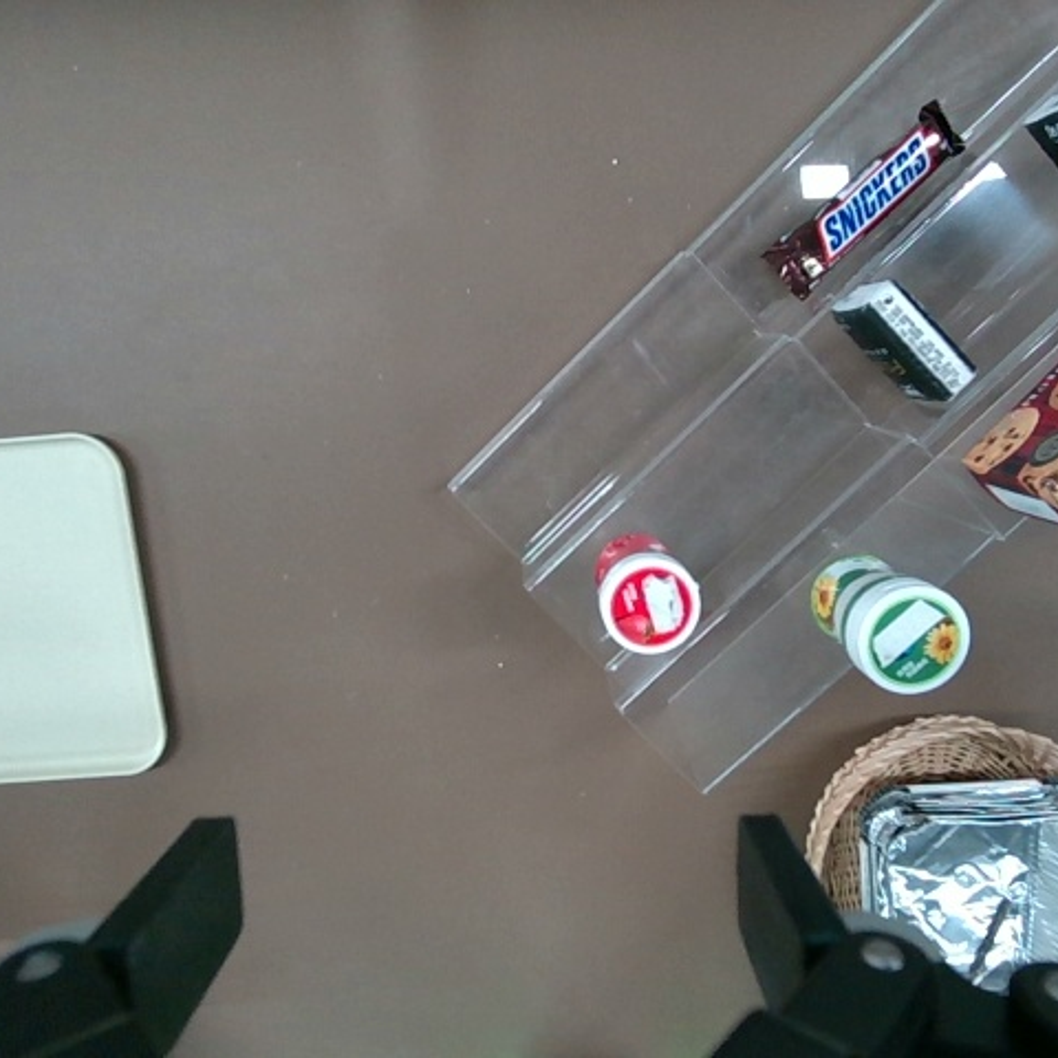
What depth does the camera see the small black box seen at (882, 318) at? 18.0 inches
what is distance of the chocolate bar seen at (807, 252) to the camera 19.9 inches
